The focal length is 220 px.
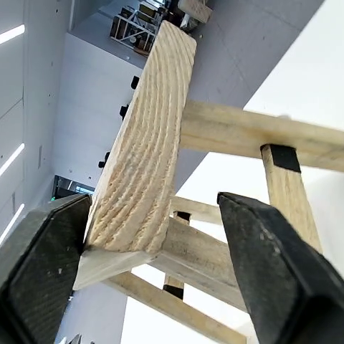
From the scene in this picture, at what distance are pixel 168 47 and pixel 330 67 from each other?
0.837ft

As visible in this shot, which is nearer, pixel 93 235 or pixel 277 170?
pixel 93 235

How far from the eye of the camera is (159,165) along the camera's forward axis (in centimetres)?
9.9

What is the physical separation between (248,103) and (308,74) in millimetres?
115

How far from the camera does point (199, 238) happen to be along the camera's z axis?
4.13 inches

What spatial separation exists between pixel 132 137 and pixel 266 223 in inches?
2.73

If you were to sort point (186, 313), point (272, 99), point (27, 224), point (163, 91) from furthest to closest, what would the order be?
point (272, 99)
point (186, 313)
point (163, 91)
point (27, 224)

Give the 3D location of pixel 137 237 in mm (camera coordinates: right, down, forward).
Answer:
(-13, 24, 78)

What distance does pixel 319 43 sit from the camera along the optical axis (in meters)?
0.328

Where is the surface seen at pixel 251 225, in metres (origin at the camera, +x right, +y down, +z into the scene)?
(0.025, 0.017, 0.071)

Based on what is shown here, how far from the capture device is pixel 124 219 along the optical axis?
0.080m

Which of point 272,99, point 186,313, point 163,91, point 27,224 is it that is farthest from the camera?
point 272,99

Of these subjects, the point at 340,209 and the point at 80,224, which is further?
the point at 340,209

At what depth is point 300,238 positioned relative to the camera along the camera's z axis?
62mm

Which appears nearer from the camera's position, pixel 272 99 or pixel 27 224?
pixel 27 224

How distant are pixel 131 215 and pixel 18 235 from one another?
0.036m

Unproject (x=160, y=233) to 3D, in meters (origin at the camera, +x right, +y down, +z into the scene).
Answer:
(-0.004, 0.024, 0.081)

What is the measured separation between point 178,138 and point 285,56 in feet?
1.199

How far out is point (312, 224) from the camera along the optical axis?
13.6cm

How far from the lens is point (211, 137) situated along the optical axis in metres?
0.158

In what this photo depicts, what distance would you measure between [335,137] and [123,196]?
16.7cm

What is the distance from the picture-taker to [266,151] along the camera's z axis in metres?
0.164

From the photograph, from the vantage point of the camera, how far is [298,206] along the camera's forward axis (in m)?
0.141
